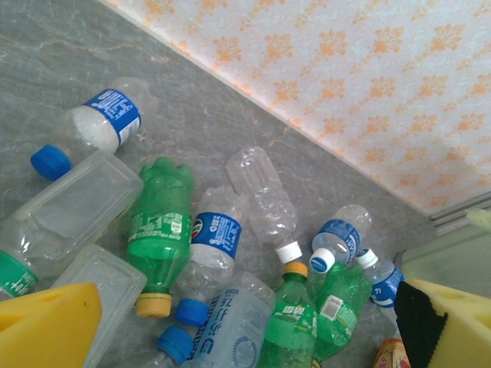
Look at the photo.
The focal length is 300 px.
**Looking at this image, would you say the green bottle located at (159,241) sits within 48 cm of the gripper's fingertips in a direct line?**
Yes.

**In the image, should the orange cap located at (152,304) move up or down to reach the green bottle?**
up

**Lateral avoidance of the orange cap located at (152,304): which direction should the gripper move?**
right

